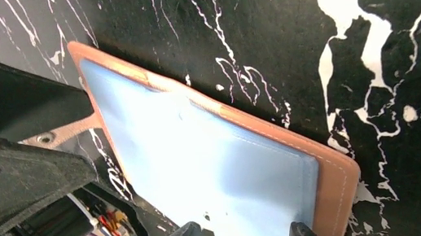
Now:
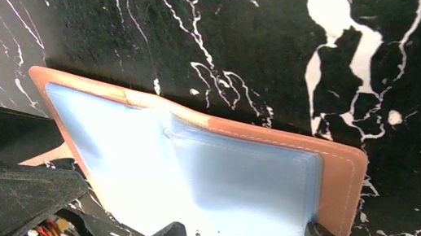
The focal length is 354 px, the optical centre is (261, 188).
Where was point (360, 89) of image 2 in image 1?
[372, 83]
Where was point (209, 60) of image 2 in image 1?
[231, 55]
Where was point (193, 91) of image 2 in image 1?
[219, 87]
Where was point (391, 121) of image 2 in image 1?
[406, 118]
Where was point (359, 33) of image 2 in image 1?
[368, 23]
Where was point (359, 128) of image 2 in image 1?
[374, 126]
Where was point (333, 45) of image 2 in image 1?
[343, 36]
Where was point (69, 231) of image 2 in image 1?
[123, 221]
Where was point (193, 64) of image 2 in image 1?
[217, 60]
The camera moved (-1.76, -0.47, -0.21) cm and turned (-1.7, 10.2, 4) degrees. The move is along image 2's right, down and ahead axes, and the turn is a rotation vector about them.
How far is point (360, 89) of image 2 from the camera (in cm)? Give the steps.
Match in image 1: (372, 83)
Lens distortion: small
Without the rotation = (372, 83) rotated by (1.7, -10.2, -4) degrees = (299, 70)
Shift in x = 299 − 360 = -61 px
Pixels from centre = 299 − 261 = 38 px
Depth = (focal length × move right − pixels from centre × move ahead) ÷ shift = (354 × (-1.76) − 38 × (-0.21)) ÷ (-61) = (-623.04 − (-7.98)) ÷ (-61) = -615.06 ÷ (-61) = 10.1 cm
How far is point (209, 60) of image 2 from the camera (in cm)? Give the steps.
Match in image 1: (231, 55)
Lens distortion: small
Without the rotation = (231, 55) rotated by (1.7, -10.2, -4) degrees = (155, 43)
Shift in x = 155 − 209 = -54 px
Pixels from centre = 155 − 261 = -106 px
Depth = (focal length × move right − pixels from centre × move ahead) ÷ shift = (354 × (-1.76) − (-106) × (-0.21)) ÷ (-54) = (-623.04 − 22.26) ÷ (-54) = -645.3 ÷ (-54) = 11.9 cm
